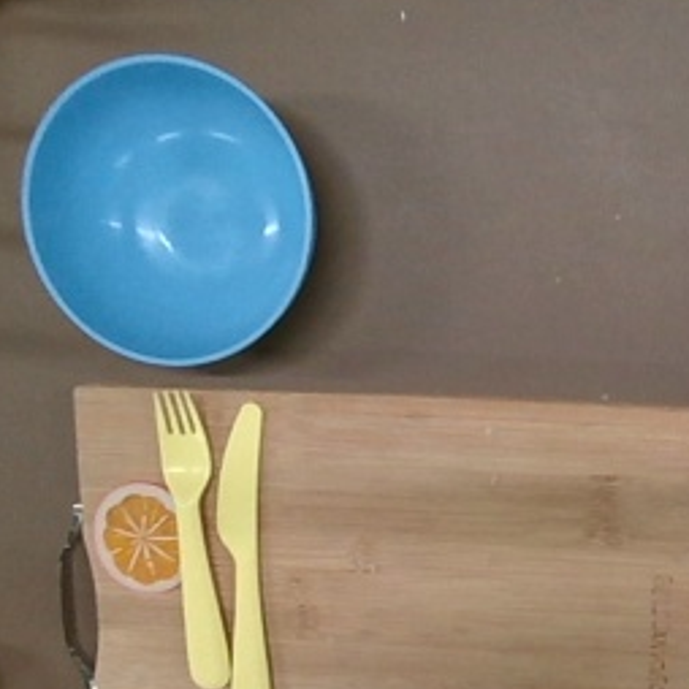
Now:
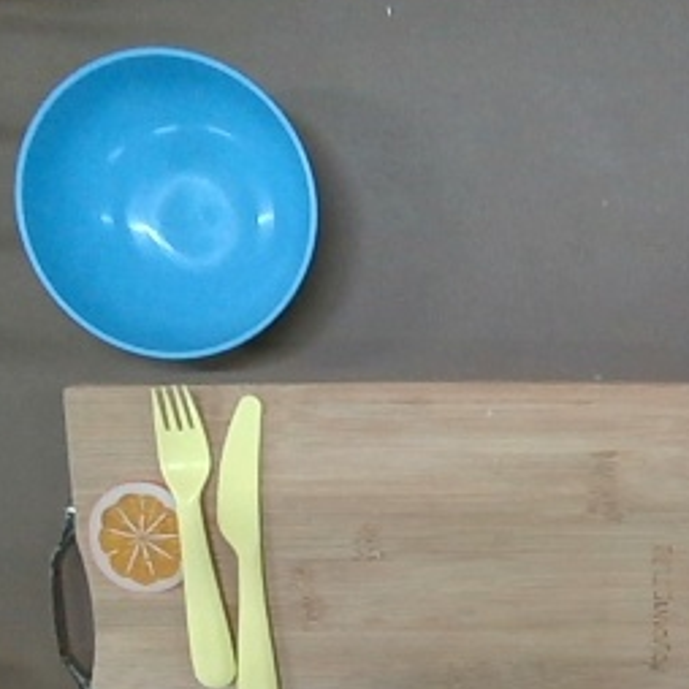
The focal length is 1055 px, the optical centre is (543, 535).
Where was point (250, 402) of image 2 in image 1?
[251, 410]
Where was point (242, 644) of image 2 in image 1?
[237, 648]
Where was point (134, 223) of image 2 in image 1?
[142, 228]
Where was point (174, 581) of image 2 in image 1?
[174, 583]
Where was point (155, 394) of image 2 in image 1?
[159, 398]
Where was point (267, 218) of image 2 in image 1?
[271, 225]
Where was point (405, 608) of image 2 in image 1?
[399, 623]
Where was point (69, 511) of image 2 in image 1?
[76, 507]
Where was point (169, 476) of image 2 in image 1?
[170, 479]
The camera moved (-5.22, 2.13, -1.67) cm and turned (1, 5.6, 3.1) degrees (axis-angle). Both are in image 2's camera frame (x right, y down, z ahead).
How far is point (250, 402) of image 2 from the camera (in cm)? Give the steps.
Match in image 1: (251, 410)
Lens distortion: small
Corrected for the turn = (251, 410) rotated by (-1, -5.6, -3.1) degrees = (131, 444)
Shift in x = 131 - 250 = -119 px
Pixels from centre = 131 - 543 = -412 px
Depth = (focal length × move right - pixels from centre × move ahead) / shift = (1055 × (-5.22) - (-412) × (-1.67)) / (-119) = (-5507.1 - 688.04) / (-119) = -6195.14 / (-119) = 52.1 cm
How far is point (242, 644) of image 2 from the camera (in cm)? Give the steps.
Match in image 1: (237, 648)
Lens distortion: small
Corrected for the turn = (237, 648) rotated by (-1, -5.6, -3.1) degrees = (128, 691)
Shift in x = 128 - 242 = -114 px
Pixels from centre = 128 - 543 = -415 px
Depth = (focal length × move right - pixels from centre × move ahead) / shift = (1055 × (-5.22) - (-415) × (-1.67)) / (-114) = (-5507.1 - 693.05) / (-114) = -6200.15 / (-114) = 54.4 cm
